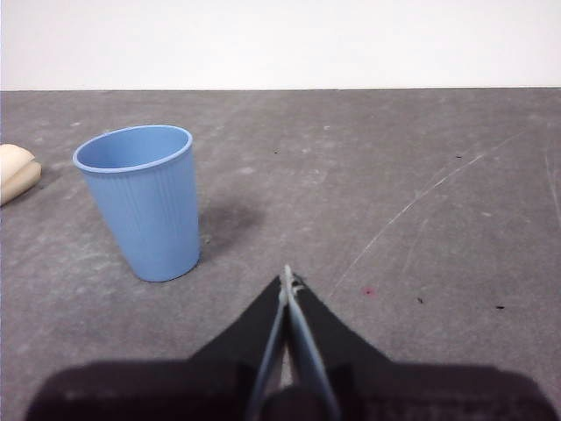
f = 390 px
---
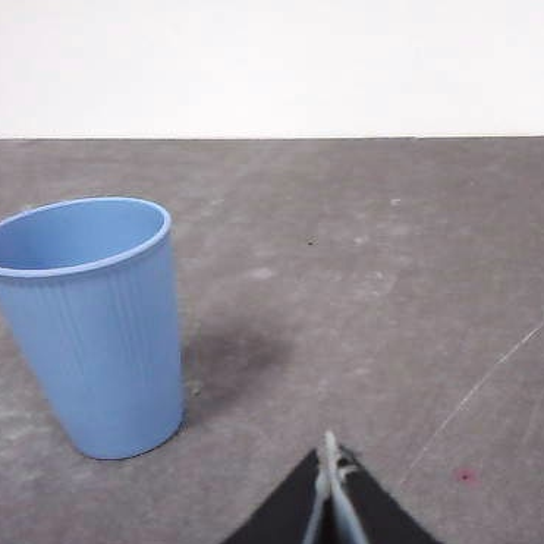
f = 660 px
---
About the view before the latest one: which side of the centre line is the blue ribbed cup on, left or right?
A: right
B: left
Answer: B
